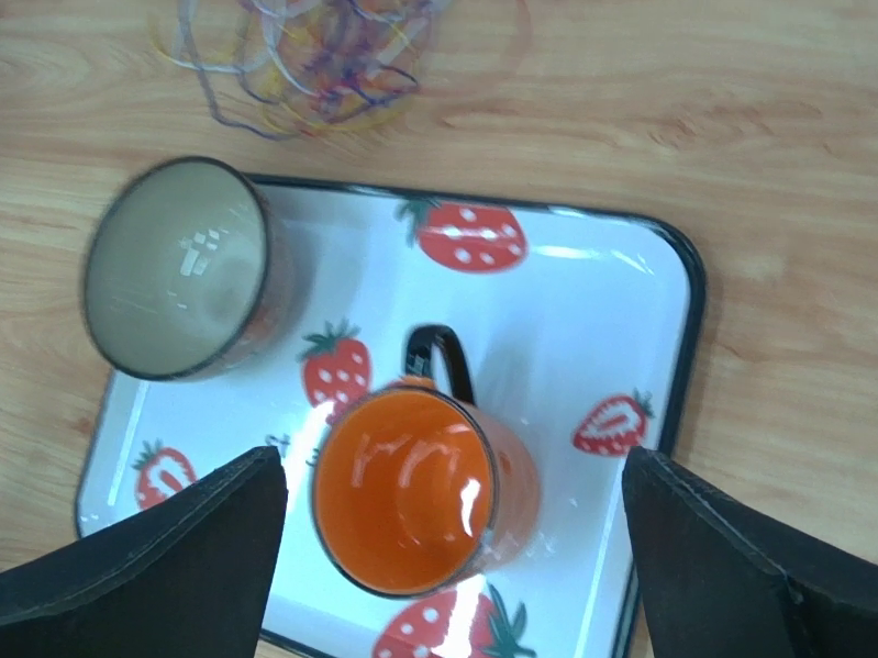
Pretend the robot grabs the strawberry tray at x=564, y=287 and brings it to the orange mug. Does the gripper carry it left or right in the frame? left
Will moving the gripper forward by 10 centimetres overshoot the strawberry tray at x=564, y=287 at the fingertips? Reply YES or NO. NO
